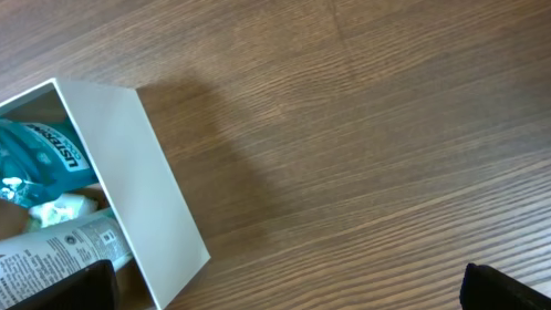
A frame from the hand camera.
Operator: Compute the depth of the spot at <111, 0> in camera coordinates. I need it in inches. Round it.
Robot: 14 inches
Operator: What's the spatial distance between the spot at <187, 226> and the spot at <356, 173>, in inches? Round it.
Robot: 7 inches
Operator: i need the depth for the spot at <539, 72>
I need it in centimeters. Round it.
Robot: 30 centimeters
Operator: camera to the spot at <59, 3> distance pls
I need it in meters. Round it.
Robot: 0.37 meters
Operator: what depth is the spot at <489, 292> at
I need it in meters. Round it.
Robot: 0.08 meters
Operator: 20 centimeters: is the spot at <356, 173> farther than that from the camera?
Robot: yes
